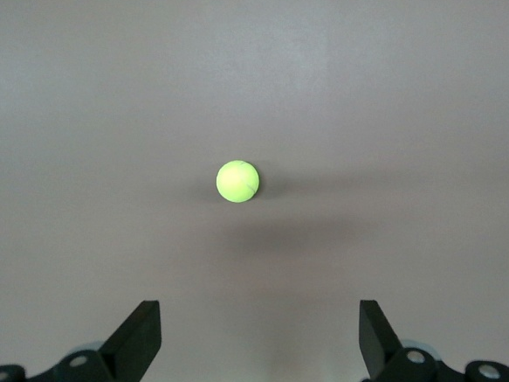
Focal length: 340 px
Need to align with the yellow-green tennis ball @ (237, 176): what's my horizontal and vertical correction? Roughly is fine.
left: 6 cm and up: 4 cm

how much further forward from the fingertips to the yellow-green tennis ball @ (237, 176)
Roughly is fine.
35 cm

